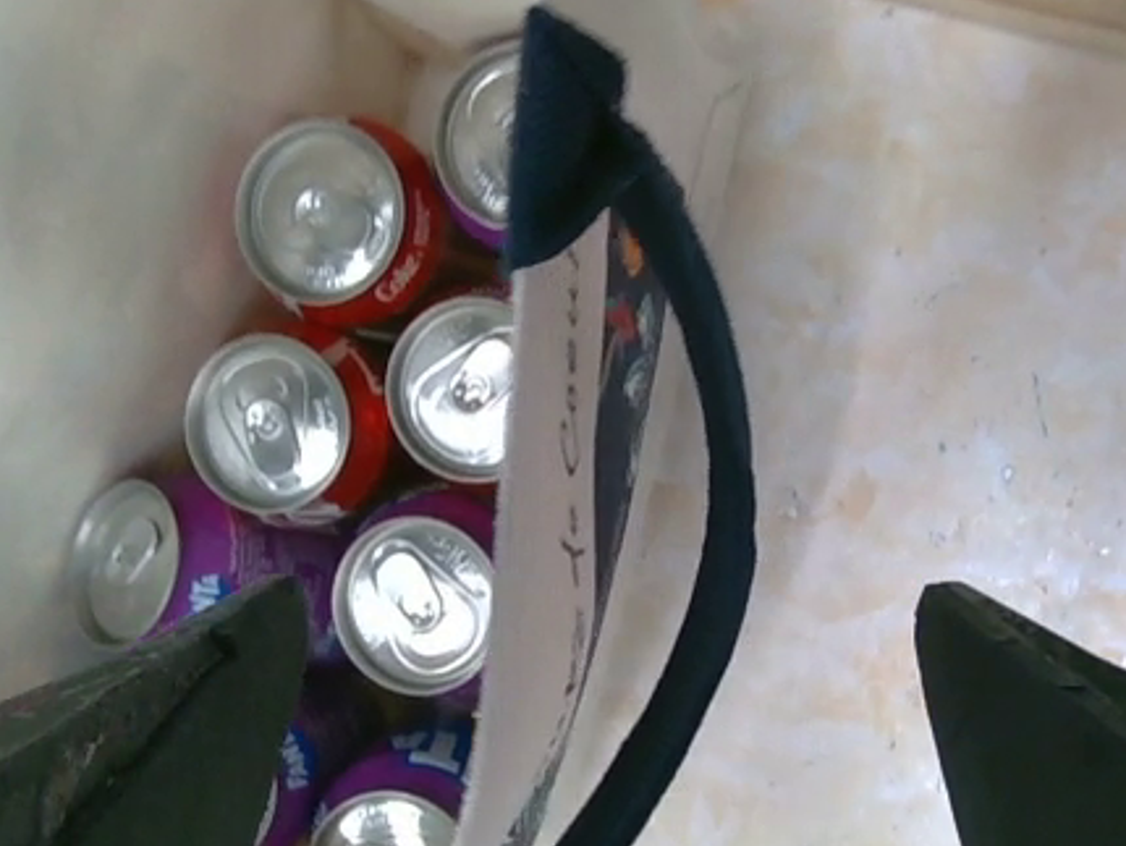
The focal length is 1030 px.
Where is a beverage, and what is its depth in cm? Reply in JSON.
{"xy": [477, 113], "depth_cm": 29.6}
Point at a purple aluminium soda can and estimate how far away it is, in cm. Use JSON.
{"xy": [163, 551], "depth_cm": 32.2}
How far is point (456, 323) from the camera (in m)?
0.301
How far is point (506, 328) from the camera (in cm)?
29.7
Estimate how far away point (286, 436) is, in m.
0.310
